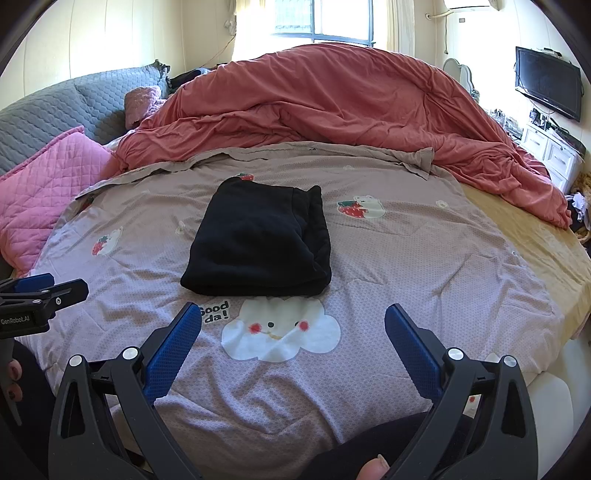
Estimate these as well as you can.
the spot at x=300, y=218 observed depth ... 0.345 m.
the spot at x=166, y=243 or the spot at x=400, y=279 in front ... The spot at x=400, y=279.
depth to the spot at x=298, y=368 ... 0.211 m.
the spot at x=262, y=393 depth from viewpoint ... 0.194 m.
measured depth of the spot at x=435, y=294 ... 0.270 m.
estimated depth of the spot at x=375, y=286 ... 0.291 m.
distance the spot at x=400, y=279 to the spot at x=435, y=294 ... 0.057 m.
the spot at x=166, y=243 distance from the spot at x=300, y=218 ... 0.259 m.
